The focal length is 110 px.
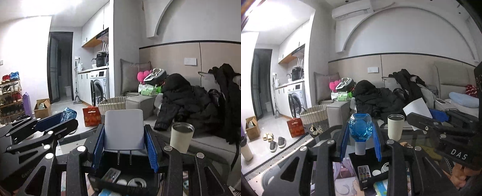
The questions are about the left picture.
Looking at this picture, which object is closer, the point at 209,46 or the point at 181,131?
the point at 181,131

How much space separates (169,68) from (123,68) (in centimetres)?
64.8

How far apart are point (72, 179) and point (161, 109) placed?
93.0cm

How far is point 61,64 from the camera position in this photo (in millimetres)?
3014

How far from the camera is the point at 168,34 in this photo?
1312 millimetres

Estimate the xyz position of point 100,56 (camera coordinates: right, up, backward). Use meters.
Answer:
(-0.362, 0.752, -1.889)

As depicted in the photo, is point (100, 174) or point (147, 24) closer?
point (100, 174)

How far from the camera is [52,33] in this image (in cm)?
233.8

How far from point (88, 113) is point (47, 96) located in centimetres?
131.0

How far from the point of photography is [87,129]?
1.50 meters

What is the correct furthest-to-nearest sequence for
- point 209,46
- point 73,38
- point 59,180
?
1. point 73,38
2. point 209,46
3. point 59,180

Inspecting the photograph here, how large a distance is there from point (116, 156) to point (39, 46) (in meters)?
2.67

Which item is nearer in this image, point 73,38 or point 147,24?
point 147,24

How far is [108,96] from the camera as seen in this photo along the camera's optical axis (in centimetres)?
168.6

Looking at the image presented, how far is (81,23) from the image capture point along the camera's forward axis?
2.60m

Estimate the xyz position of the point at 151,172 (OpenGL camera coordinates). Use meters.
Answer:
(0.095, -0.231, -0.282)

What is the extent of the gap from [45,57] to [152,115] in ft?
7.87

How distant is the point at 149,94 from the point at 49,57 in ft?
9.48

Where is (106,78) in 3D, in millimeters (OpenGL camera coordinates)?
(-210, 281, -1635)

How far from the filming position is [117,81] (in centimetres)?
157.7

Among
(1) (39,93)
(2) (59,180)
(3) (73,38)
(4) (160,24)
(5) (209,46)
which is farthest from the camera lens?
(3) (73,38)

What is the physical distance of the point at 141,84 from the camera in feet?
4.73

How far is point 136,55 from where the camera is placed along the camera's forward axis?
5.675 ft
